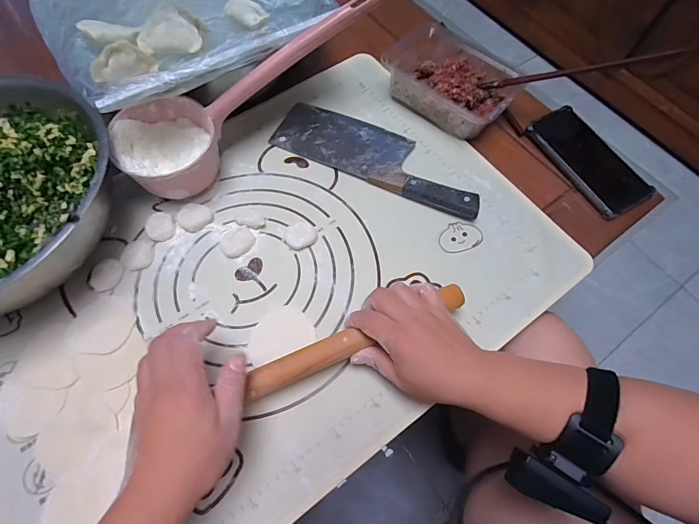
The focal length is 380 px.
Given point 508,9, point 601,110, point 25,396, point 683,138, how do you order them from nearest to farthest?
point 25,396
point 683,138
point 601,110
point 508,9

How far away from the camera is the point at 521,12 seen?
56.50 inches

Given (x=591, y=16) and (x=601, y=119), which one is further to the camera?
(x=601, y=119)

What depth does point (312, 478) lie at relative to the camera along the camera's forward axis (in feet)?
1.171

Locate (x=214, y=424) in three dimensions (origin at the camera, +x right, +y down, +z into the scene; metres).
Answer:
(-0.099, 0.120, 0.280)

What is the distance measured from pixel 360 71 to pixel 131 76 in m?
0.320

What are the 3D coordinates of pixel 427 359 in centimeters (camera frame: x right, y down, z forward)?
(6.8, 8.4, 32.9)

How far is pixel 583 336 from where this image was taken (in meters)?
0.975

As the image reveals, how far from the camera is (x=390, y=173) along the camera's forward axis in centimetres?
48.2

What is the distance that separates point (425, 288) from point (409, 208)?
135 millimetres

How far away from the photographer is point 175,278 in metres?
0.437

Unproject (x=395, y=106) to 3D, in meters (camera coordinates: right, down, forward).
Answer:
(0.067, -0.224, 0.549)

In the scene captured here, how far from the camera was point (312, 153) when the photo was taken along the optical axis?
0.510m

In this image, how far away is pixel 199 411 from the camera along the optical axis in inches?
11.01

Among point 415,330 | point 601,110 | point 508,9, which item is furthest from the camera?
point 508,9

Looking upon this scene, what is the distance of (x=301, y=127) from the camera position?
530 mm

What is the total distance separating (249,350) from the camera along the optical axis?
400mm

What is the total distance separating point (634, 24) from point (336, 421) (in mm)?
1364

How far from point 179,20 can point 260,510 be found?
49.5 cm

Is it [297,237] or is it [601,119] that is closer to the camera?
[297,237]

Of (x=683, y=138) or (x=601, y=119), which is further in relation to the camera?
(x=601, y=119)

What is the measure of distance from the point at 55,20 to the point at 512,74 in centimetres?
56.4

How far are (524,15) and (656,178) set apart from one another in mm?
764
